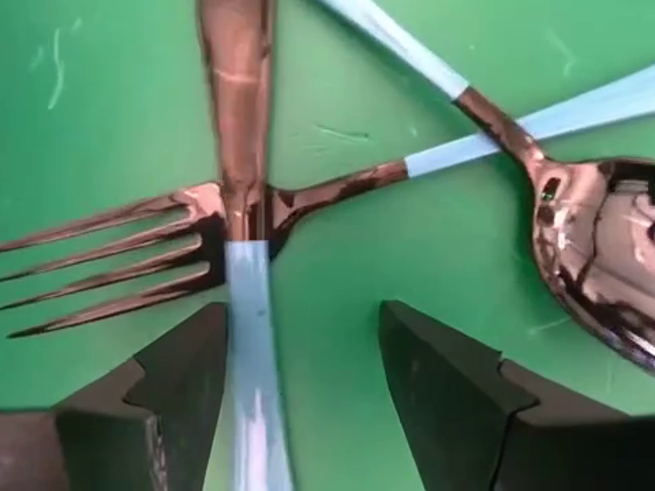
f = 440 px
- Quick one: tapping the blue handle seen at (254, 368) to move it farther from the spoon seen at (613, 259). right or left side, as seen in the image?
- right
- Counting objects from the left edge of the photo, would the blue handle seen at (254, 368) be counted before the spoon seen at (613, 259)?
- yes
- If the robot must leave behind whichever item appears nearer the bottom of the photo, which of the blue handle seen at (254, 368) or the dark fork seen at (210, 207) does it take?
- the dark fork
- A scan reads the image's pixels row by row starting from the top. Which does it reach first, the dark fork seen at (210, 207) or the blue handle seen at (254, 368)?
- the dark fork
